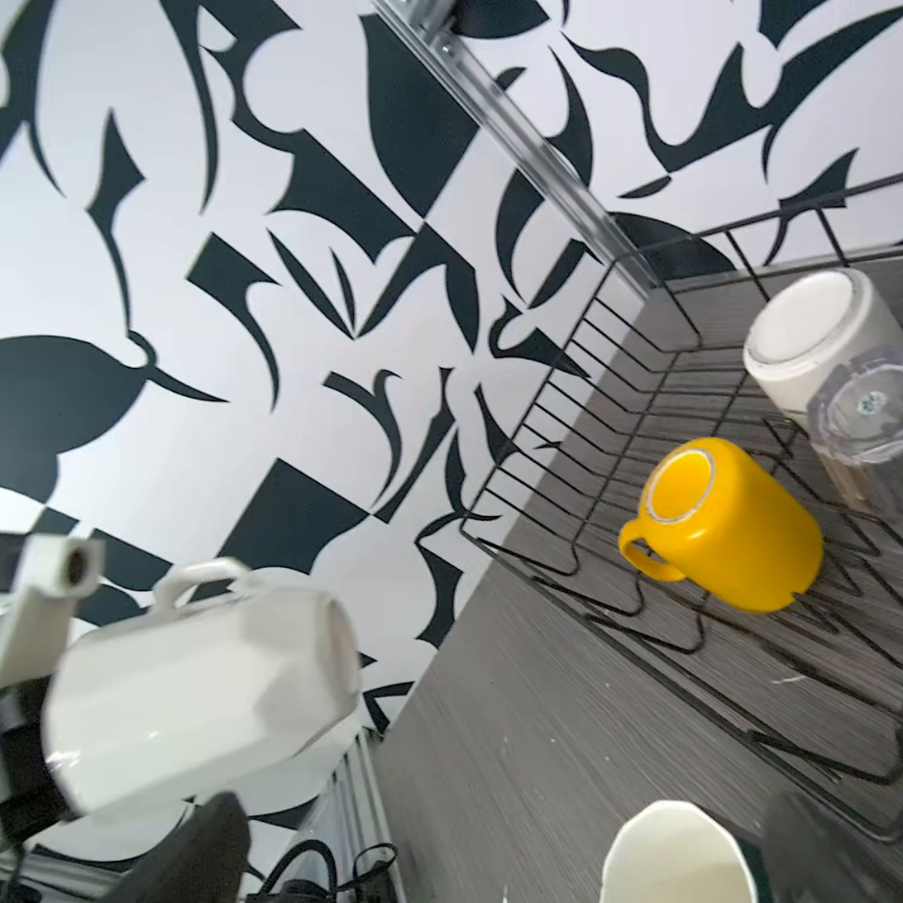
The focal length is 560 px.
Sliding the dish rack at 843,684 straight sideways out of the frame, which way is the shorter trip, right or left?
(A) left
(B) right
(B) right
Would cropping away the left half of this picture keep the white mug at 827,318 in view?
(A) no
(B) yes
(B) yes
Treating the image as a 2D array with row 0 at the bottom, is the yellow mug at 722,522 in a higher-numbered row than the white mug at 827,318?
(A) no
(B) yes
(A) no
